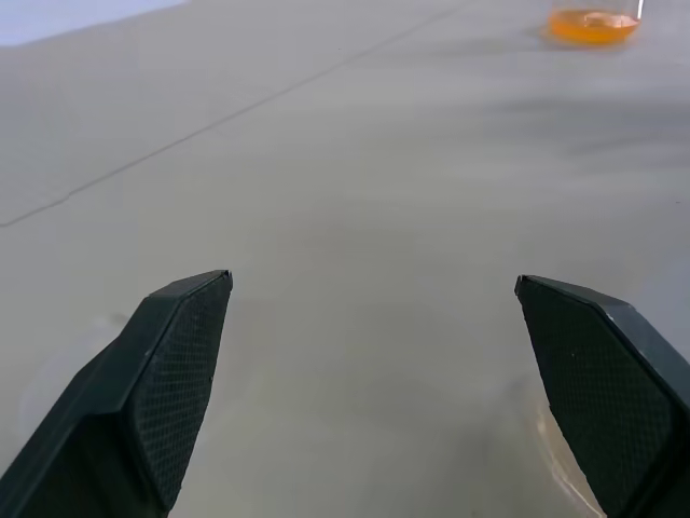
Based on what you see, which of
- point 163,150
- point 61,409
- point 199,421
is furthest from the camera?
point 163,150

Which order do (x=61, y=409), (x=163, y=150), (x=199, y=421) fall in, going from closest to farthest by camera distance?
(x=61, y=409) < (x=199, y=421) < (x=163, y=150)

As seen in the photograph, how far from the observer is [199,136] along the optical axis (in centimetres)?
32.0

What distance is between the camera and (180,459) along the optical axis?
2.77 inches

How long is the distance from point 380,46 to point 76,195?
1.125ft

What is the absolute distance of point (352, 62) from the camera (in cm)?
43.0

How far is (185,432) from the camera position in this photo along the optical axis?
0.236ft

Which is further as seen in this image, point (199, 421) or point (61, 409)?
point (199, 421)

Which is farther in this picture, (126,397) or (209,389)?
(209,389)

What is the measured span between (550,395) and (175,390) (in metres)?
0.072

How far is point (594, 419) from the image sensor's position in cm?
7.1

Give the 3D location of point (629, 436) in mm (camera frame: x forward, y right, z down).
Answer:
(63, 43, 27)

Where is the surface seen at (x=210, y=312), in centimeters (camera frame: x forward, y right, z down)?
(8.5, -2.7, 1.0)

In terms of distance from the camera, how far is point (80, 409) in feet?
0.182

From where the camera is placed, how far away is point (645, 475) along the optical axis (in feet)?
0.198

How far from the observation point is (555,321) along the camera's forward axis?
84 millimetres

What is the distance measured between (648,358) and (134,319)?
0.080m

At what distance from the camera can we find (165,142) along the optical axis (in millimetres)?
313

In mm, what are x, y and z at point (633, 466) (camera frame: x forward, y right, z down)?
(62, 43, 31)

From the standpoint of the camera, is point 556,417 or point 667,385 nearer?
point 667,385

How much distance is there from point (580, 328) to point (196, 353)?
69mm
